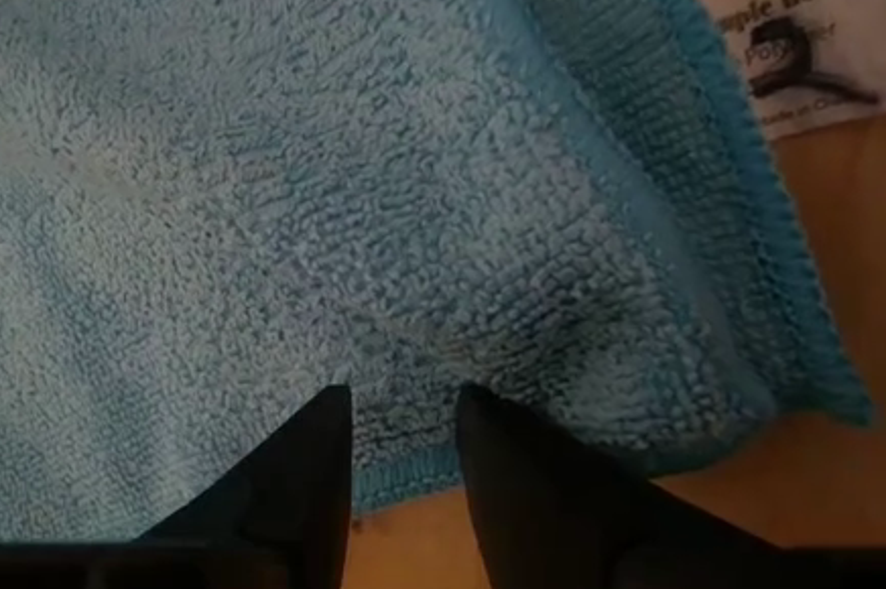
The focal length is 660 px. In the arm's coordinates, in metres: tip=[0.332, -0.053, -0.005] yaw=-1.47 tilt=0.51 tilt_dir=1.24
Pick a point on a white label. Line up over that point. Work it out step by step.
White label: at (830, 47)
Spot straight below the gripper: (431, 412)
Gap right in the image: about 0.054 m
Gap up in the image: about 0.055 m
Image right, in the arm's axes = (cos(yaw), sin(yaw)) = (cos(-1.47), sin(-1.47)) = (0.101, -0.995)
Image up, in the arm's axes = (-sin(yaw), cos(yaw)) = (0.995, 0.101)
Move = gap right * image right + gap up * image up = 0.054 * (0.101, -0.995) + 0.055 * (0.995, 0.101) = (0.060, -0.048) m
Target = tip + move = (0.332, -0.053) + (0.060, -0.048) = (0.392, -0.101) m
Length of the move = sqrt(0.060^2 + (-0.048)^2) = 0.077 m
Lined up before the move (within 0.02 m)? 0.077 >= 0.02, so no
